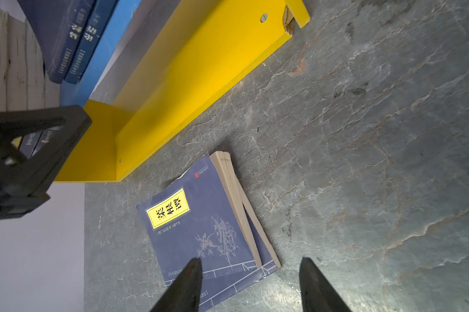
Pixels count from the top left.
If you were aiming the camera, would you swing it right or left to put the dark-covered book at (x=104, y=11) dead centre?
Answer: left
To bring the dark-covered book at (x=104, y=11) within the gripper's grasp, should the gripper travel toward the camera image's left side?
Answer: yes
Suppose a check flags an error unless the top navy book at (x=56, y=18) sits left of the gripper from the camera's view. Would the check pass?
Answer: yes
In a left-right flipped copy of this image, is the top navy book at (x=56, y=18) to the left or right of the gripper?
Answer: right
